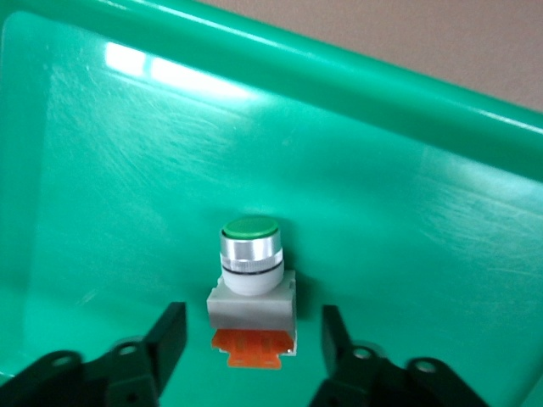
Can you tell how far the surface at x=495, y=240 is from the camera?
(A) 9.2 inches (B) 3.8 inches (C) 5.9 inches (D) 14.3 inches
C
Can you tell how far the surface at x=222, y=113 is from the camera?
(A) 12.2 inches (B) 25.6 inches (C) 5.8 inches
C
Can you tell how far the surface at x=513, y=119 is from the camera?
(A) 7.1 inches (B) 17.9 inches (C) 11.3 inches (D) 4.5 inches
D
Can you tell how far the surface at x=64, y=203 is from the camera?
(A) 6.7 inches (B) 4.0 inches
A
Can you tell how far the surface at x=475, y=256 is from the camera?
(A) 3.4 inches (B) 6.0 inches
B
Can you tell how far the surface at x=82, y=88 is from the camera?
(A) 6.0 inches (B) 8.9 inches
A
